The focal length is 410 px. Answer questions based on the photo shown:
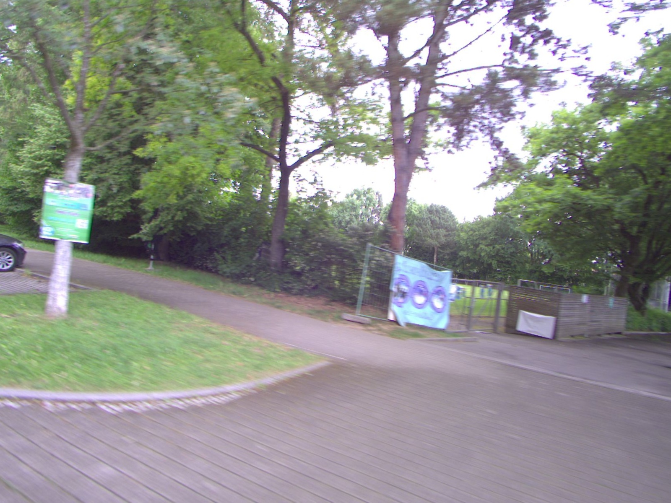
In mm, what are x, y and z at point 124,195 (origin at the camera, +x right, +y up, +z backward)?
(-8025, 2042, -15380)

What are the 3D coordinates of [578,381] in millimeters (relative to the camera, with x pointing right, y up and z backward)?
(4289, -2225, -7512)

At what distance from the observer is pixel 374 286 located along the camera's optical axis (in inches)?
472

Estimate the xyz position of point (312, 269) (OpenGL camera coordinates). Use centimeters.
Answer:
(-76, -57, -1339)

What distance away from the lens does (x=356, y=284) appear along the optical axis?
12.2m

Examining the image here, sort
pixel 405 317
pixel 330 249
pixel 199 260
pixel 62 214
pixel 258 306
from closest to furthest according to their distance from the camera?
pixel 62 214 → pixel 258 306 → pixel 405 317 → pixel 330 249 → pixel 199 260

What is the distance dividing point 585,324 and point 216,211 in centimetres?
1569

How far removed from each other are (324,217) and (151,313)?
8151 mm

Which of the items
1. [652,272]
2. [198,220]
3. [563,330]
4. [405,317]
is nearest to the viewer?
[405,317]

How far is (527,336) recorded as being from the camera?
14968 mm

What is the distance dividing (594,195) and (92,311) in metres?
20.3

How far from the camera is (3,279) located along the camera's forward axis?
352 inches

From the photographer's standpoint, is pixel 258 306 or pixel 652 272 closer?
pixel 258 306

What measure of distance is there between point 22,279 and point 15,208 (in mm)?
13685

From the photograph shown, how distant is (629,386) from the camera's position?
7.65m

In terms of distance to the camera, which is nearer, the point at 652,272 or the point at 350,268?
the point at 350,268

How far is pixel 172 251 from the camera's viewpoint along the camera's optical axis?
64.8ft

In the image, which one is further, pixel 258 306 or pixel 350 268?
pixel 350 268

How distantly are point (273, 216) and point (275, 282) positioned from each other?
442 centimetres

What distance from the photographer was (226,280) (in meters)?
15.9

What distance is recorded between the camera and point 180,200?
15.8 metres

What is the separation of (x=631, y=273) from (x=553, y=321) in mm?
10102

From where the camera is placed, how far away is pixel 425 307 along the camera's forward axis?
1205 centimetres
